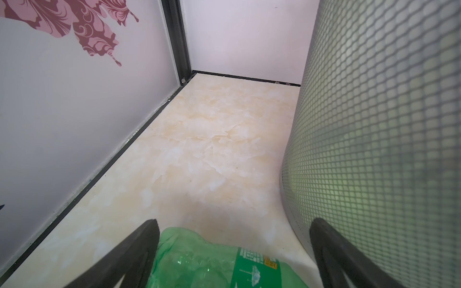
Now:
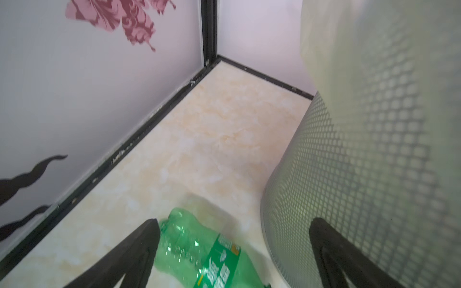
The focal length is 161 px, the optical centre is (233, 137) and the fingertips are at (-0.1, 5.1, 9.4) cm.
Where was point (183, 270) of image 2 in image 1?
out of view
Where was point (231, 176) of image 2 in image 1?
[235, 176]
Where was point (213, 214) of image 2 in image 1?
[224, 227]
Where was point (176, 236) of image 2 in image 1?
[174, 269]
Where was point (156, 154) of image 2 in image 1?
[135, 174]
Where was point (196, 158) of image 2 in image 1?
[186, 167]
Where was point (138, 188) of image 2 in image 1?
[112, 223]
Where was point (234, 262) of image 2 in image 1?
[276, 279]
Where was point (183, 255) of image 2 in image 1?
out of view
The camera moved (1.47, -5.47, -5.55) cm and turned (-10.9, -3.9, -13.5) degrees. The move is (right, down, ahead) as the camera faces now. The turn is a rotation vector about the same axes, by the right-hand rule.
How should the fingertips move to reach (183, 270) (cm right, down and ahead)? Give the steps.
Same point in image 1: out of view, so can't triangulate
Depth by eye ≈ 17.1 cm
Right of the camera ≈ -5.3 cm
Down from the camera ≈ 13.2 cm
Offset = (right, down, depth) - fingertips = (-5.3, 13.2, 17.1) - (-0.1, 5.1, 9.4) = (-5.2, 8.1, 7.7) cm
Is that point where the fingertips would close? no
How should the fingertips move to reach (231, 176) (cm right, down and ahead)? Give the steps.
Same point in image 1: (235, 176)
Lens distortion: small
Corrected for the turn = (235, 176) rotated by (10.9, 3.9, 13.5) degrees = (240, 146)
Parallax in y = 146 - 176 = -30 px
Pixels from centre = 146 - 137 = 9 px
Depth = (focal length · move down - pixels from centre · move ahead) / parallax = (161 · (-5.47) - 9 · (-5.55)) / (-30) = (-880.67 - (-49.95)) / (-30) = -830.72 / (-30) = 27.7 cm
Right of the camera ≈ -0.3 cm
Down from the camera ≈ 6.3 cm
Offset = (right, down, depth) - fingertips = (-0.3, 6.3, 27.7) - (-0.1, 5.1, 9.4) = (-0.2, 1.2, 18.3) cm
Is that point where the fingertips would close? no
